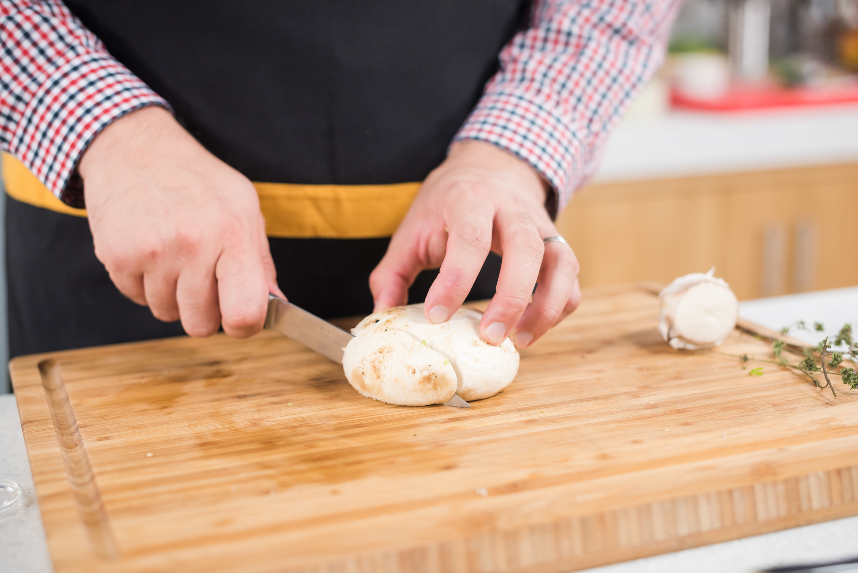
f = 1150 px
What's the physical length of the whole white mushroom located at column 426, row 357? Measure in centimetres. 7.9 centimetres
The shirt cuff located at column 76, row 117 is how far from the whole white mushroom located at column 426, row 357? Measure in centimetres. 20.9 centimetres
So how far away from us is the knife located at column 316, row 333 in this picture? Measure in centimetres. 56.3 centimetres
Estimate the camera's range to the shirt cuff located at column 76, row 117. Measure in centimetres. 55.8 centimetres
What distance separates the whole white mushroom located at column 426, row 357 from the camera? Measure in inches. 20.4 inches
